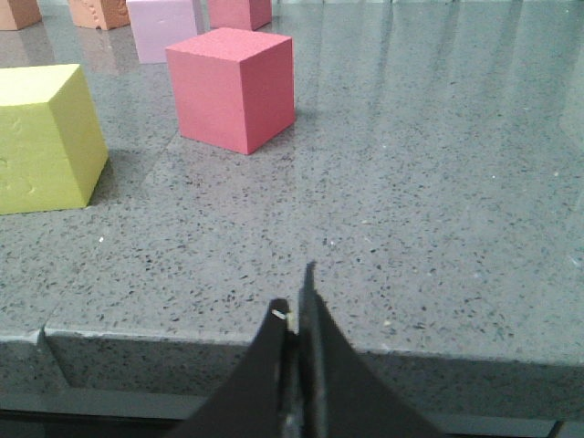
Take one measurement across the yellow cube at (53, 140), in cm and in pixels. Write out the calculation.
Real span ≈ 8.2 cm
Endpoints: (53, 66), (53, 209)
Span in the image = 209 − 66 = 143 px
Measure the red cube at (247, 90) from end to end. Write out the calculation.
Real span ≈ 8.1 cm
Endpoints: (174, 92), (293, 89)
Span in the image = √((293 − 174)² + (92 − 89)²) = 119 px
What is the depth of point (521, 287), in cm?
19.3
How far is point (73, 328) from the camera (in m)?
0.182
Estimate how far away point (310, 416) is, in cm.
8.4
